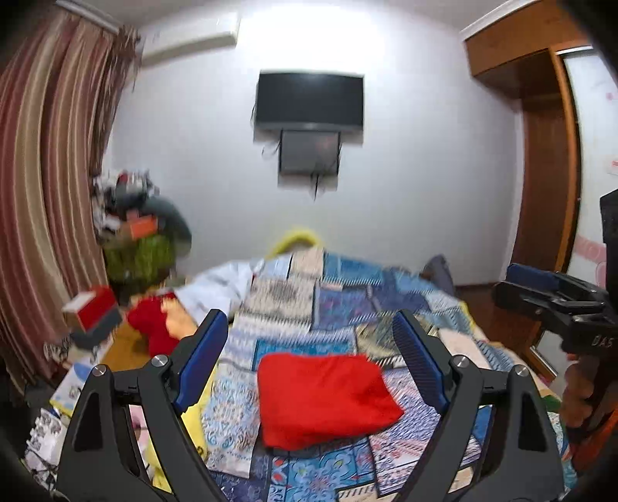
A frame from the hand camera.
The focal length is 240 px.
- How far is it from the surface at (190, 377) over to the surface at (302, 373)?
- Approximately 41.8 centimetres.
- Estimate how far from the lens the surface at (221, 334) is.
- That's 11.0 centimetres.
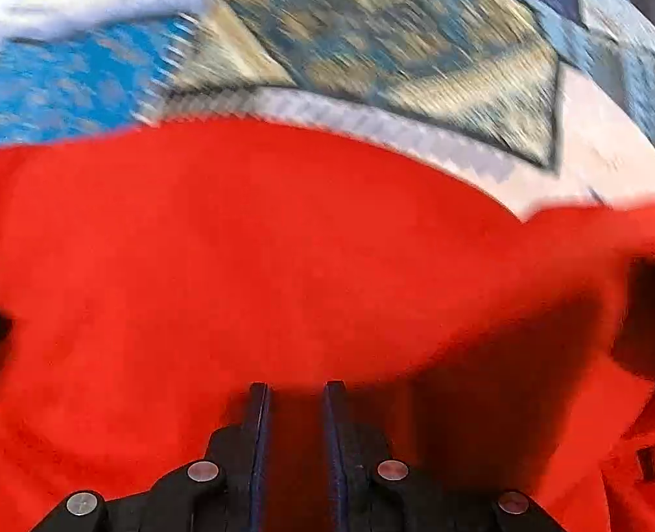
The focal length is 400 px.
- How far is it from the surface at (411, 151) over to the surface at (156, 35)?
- Approximately 22.0 centimetres.
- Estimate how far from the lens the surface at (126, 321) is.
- That's 14.1 centimetres.
